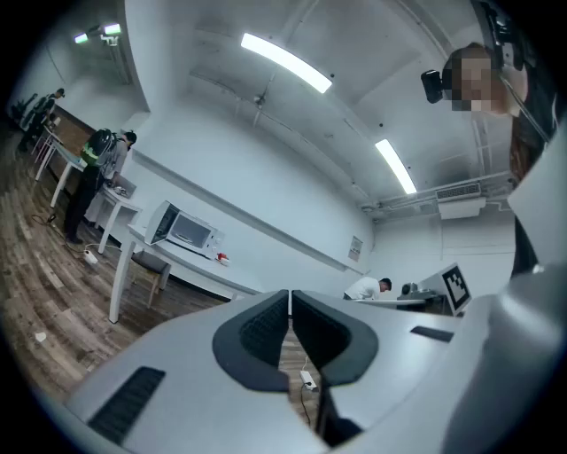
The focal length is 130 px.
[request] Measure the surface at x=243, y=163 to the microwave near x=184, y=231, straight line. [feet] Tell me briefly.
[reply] The distance from the surface at x=243, y=163 to the microwave near x=184, y=231 is 5.4 feet.
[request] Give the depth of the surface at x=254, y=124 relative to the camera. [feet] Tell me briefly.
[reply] Seen from the camera, the surface at x=254, y=124 lies at a depth of 7.2 feet.
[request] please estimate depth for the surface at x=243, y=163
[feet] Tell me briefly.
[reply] From the viewpoint of this photo, the surface at x=243, y=163 is 6.9 feet away.
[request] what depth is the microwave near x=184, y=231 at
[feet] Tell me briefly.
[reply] Looking through the camera, the microwave near x=184, y=231 is about 3.0 feet away.
